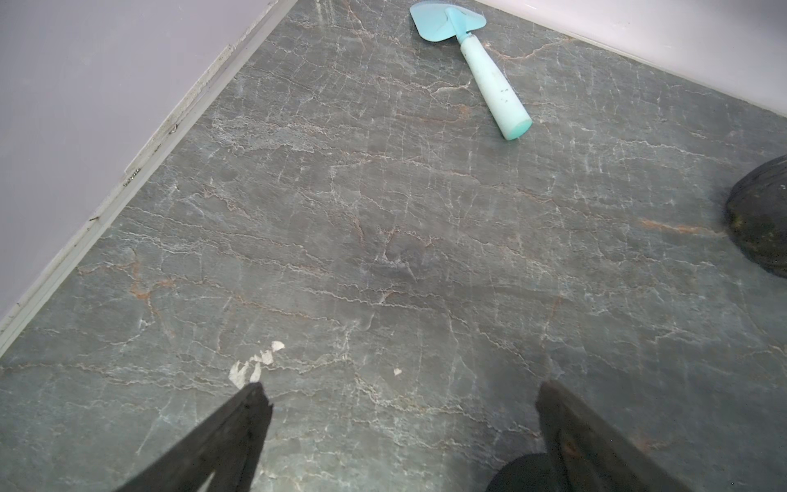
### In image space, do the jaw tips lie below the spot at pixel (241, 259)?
Yes

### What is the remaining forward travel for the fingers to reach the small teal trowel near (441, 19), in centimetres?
About 28.5 centimetres

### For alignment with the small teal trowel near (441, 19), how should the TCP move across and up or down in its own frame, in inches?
1.8 inches to the right, 5.9 inches up

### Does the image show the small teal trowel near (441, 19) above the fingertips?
Yes

